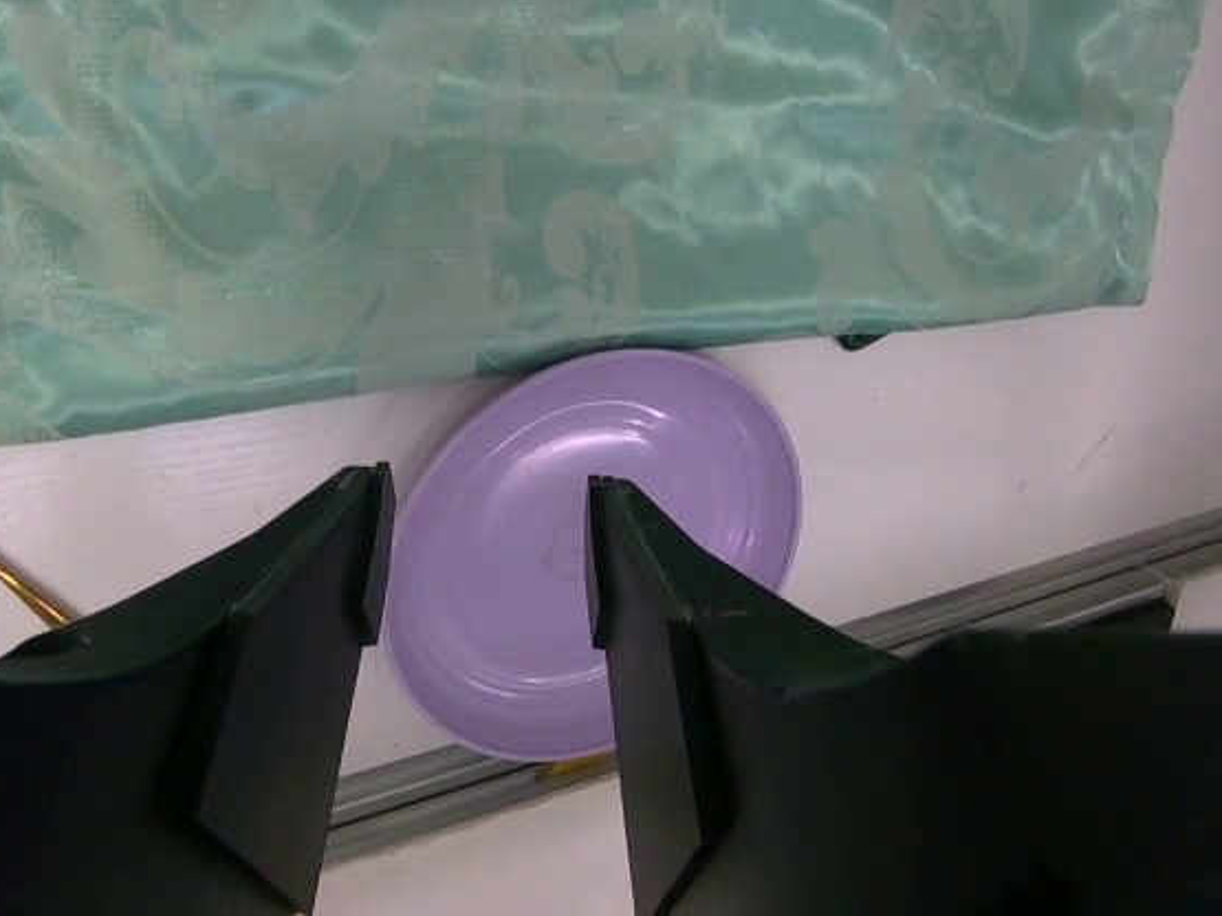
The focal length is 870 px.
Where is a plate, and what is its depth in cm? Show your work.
Location: (496, 657)
Opposite edges: (416, 701), (749, 386)
Span in the image = √((749 − 416)² + (701 − 386)²) = 458 px
Real span ≈ 19.3 cm
Depth = focal length × real span ÷ span in the image = 870 × 19.3 ÷ 458 = 36.7 cm
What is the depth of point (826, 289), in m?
0.375
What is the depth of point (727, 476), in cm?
39.9
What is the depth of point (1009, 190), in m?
0.396
